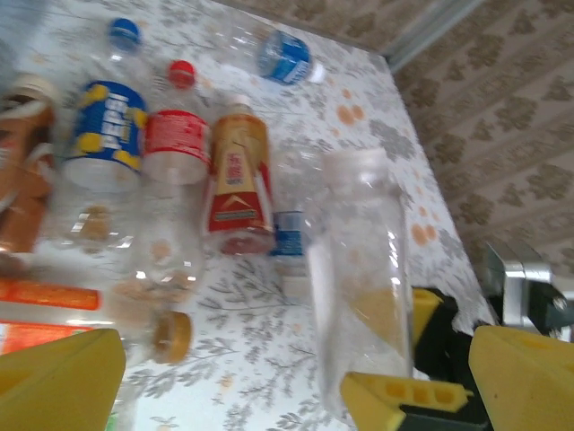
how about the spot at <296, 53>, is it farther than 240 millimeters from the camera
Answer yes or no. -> Yes
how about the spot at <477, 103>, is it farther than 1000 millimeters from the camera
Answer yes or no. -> No
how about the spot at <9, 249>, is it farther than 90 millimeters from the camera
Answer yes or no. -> Yes
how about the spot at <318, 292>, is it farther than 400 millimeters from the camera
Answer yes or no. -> No
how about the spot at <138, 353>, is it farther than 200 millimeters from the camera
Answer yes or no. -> Yes
